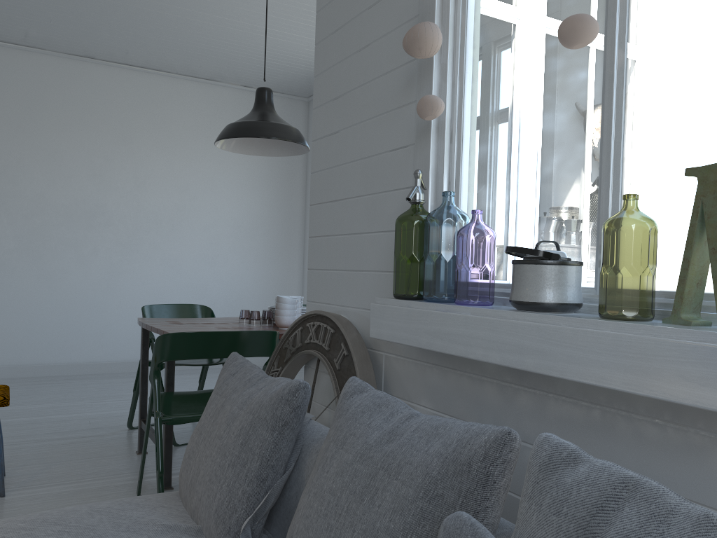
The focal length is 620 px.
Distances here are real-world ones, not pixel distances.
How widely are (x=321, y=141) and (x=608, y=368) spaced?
6.12 ft

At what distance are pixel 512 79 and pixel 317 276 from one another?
129 cm

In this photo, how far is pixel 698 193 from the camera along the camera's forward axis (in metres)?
1.18

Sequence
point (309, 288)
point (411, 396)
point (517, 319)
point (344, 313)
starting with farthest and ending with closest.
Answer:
point (309, 288) → point (344, 313) → point (411, 396) → point (517, 319)

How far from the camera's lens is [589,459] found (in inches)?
38.9

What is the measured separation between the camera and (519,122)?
5.91 feet

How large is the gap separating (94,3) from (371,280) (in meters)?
4.83

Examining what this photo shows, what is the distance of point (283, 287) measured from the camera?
8.47 m

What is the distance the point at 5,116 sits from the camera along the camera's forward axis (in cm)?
681

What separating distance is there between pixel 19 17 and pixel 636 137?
21.2ft

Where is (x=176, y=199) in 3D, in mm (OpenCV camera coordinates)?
(-2271, -999, 7729)

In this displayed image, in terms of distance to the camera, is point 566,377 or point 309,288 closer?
point 566,377

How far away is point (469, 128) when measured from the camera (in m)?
2.00

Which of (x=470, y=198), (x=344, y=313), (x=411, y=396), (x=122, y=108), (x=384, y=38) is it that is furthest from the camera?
(x=122, y=108)

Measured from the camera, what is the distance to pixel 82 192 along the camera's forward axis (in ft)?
23.6

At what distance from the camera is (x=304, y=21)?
19.4ft

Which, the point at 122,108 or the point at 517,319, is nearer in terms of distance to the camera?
the point at 517,319

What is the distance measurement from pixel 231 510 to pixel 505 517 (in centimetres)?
75

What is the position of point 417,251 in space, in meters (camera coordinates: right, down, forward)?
(0.43, -0.21, 4.54)

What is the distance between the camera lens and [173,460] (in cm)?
416

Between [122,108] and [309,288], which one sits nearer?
[309,288]

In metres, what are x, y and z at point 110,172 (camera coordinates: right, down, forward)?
(-2.94, -1.27, 7.35)

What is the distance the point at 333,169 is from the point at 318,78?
1.56 ft
